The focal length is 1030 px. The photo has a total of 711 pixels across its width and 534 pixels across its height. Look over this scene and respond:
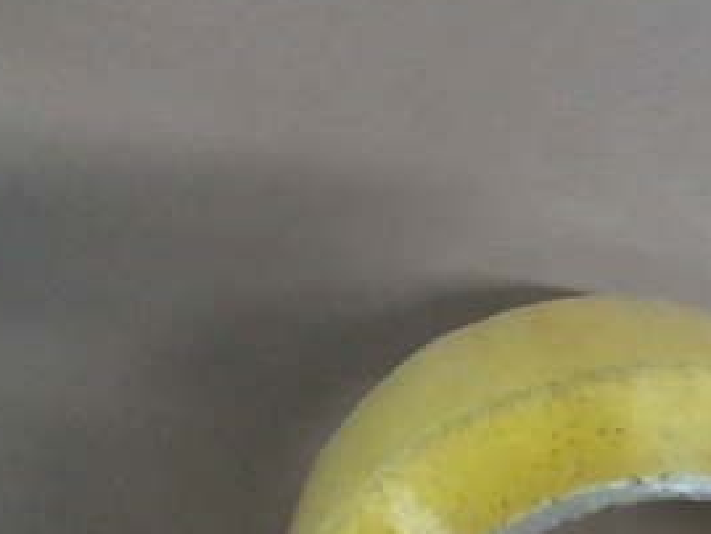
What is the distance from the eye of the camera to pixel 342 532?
0.409ft

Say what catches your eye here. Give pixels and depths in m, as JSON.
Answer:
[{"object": "tape", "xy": [677, 458], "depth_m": 0.120}]

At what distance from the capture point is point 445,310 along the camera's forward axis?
181 millimetres

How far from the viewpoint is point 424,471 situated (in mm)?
123

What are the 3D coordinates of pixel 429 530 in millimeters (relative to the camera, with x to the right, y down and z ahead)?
(9, 32, 123)

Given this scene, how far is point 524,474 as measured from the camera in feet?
0.40

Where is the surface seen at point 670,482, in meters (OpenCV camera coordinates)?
(0.038, 0.026, 0.120)

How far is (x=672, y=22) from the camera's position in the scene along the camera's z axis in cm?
17.0

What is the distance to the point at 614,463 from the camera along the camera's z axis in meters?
0.12

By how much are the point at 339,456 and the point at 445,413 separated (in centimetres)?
3.4

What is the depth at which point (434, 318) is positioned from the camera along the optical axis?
18.1cm

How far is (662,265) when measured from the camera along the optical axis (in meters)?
0.17
